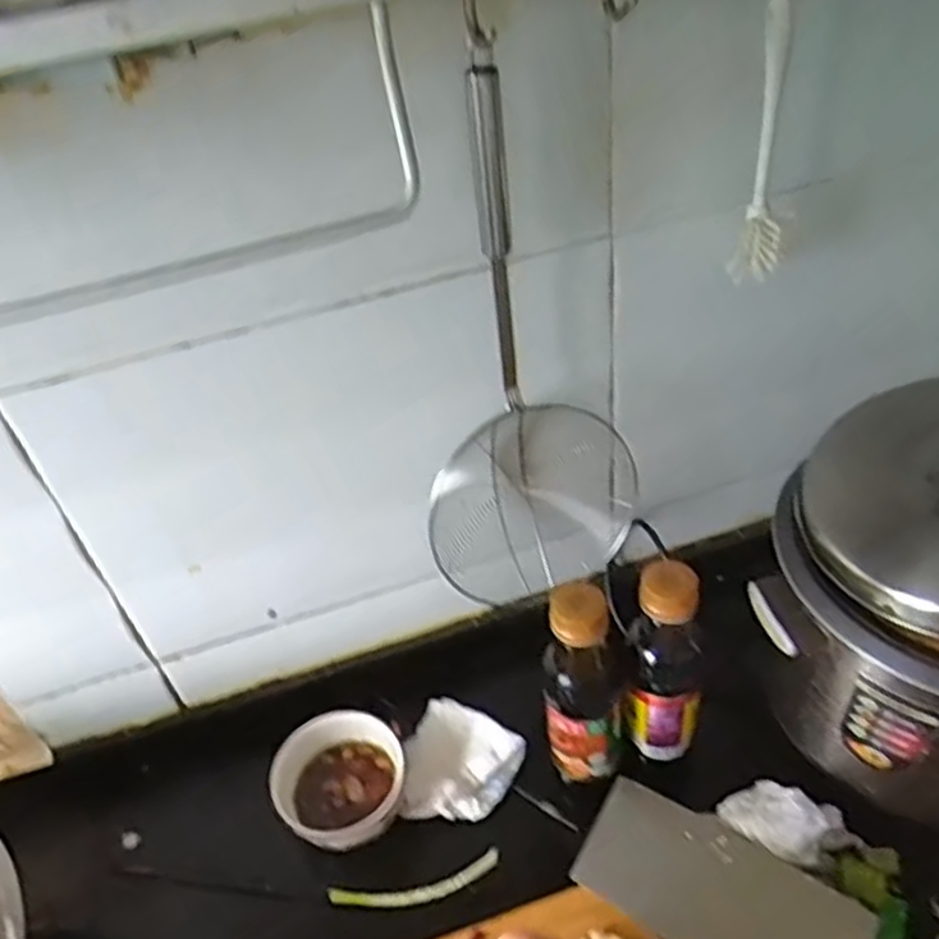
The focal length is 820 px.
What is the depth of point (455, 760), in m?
0.751
